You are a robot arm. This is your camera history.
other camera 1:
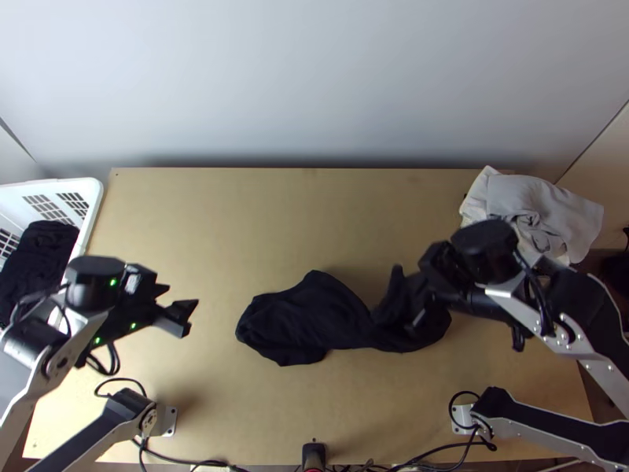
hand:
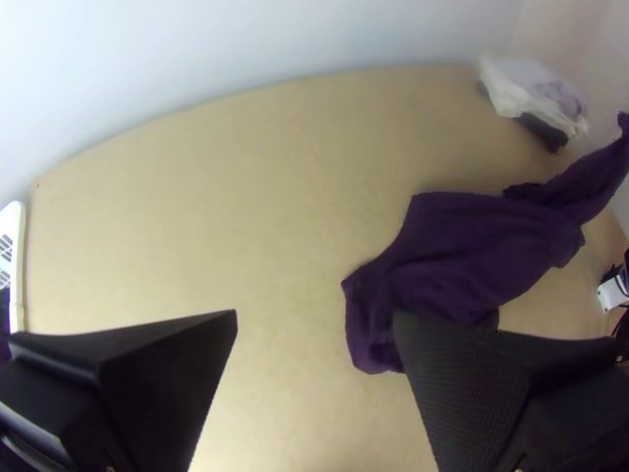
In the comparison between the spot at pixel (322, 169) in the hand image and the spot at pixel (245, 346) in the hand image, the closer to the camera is the spot at pixel (245, 346) in the hand image.
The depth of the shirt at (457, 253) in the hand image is 337 millimetres.
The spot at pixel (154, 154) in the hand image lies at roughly 429 millimetres from the camera.
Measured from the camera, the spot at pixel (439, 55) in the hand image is 760 millimetres away.
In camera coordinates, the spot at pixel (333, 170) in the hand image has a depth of 436 millimetres.
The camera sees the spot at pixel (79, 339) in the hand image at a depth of 51 millimetres.
